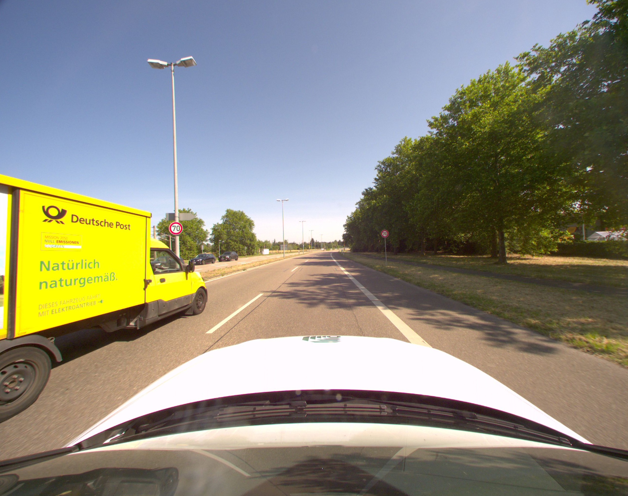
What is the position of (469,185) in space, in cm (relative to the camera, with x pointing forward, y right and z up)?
(1866, 1203, 478)

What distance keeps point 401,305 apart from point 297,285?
4.71m

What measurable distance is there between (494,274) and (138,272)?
15.9 m

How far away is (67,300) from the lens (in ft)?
8.73

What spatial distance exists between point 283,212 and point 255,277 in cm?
2955

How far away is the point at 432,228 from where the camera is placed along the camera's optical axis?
2418 centimetres

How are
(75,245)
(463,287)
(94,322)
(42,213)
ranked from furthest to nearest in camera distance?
(463,287), (94,322), (75,245), (42,213)

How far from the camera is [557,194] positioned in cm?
1839

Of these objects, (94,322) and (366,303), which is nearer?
(94,322)

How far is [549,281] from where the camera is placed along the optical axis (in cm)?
1014

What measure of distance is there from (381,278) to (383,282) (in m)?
1.56

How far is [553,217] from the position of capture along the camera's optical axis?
17465mm

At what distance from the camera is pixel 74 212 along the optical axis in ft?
9.03

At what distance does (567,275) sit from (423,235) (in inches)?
946

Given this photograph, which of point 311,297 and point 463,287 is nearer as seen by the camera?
point 311,297

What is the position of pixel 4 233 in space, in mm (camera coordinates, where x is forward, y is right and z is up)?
(2146, -2866, 116)

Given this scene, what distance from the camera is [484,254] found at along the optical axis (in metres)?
34.6

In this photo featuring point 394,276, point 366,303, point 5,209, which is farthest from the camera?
point 394,276

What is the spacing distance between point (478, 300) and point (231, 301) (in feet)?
22.9

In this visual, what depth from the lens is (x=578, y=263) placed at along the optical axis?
20215 millimetres

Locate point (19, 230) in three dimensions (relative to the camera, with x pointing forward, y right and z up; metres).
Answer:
(2.25, -2.86, 0.16)

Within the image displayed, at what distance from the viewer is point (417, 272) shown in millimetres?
14153

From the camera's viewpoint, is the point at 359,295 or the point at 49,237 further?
the point at 359,295
